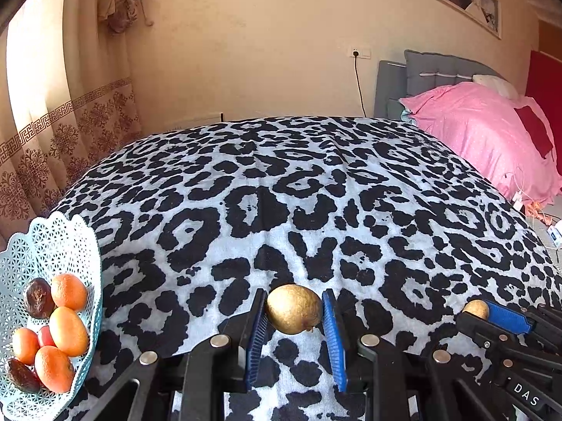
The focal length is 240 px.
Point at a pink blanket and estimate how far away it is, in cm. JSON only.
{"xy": [476, 122], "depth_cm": 82.7}
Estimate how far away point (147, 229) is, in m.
0.23
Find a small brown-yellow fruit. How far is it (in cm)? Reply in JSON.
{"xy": [292, 307], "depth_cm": 10.8}
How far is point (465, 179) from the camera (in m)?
0.32
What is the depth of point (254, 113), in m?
1.43
